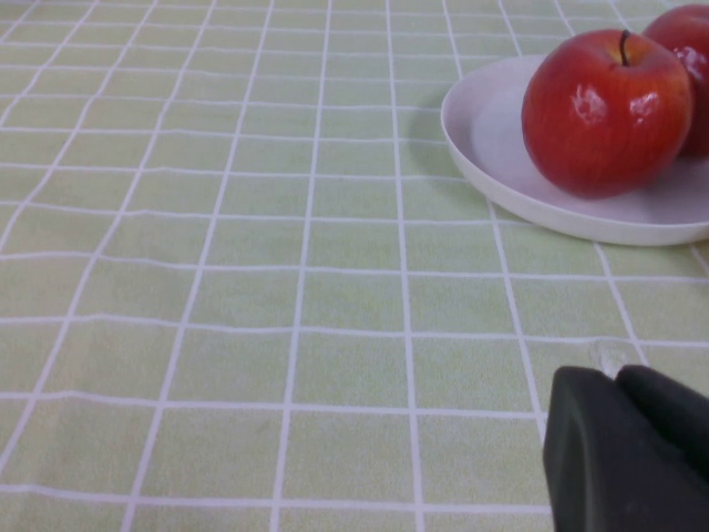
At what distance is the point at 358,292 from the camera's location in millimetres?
306

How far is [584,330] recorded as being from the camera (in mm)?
288

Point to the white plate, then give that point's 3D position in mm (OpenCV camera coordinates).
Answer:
[499,167], at (85, -61, 382)

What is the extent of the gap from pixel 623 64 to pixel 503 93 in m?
0.126

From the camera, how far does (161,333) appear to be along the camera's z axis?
0.944 feet

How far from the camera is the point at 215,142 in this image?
0.407m

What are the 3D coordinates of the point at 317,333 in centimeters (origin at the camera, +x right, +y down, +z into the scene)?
(-1.4, 2.5, 28.7)

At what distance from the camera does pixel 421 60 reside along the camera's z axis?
494 millimetres

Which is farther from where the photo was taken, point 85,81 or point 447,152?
point 85,81

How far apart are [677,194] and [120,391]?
0.297 metres

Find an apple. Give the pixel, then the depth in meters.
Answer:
(606, 110), 0.308 meters

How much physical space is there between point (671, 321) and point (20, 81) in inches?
17.24

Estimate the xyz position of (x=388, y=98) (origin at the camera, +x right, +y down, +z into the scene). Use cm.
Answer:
(2.5, -11.9, 45.0)

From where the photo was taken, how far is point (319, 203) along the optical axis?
35.9 cm

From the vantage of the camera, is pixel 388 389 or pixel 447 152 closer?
pixel 388 389

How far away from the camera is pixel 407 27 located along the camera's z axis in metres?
0.541

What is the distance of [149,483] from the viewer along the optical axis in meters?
0.234

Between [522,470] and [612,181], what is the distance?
162 mm

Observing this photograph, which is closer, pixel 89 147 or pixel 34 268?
pixel 34 268
